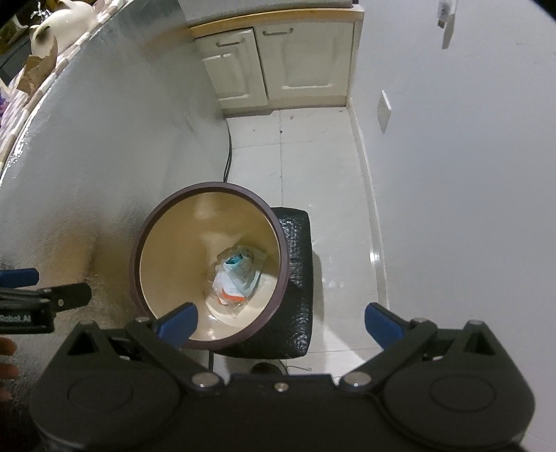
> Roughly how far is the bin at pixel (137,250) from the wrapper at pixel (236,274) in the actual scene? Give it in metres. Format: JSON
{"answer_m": 0.224}
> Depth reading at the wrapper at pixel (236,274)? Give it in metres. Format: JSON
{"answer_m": 0.530}
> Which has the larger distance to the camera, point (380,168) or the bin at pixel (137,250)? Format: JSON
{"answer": "point (380,168)"}
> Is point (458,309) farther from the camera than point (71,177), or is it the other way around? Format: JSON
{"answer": "point (458,309)"}
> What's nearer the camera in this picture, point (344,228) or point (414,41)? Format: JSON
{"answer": "point (414,41)"}
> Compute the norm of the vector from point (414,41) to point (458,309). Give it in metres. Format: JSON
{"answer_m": 0.515}
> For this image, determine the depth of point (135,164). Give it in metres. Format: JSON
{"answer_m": 0.431}
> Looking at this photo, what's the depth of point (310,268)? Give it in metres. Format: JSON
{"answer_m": 0.621}
